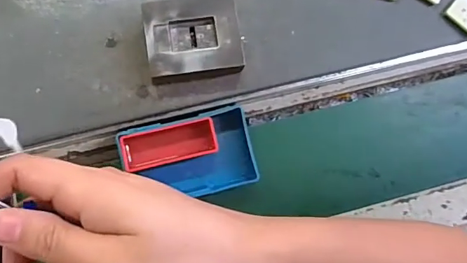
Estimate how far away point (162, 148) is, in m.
0.402
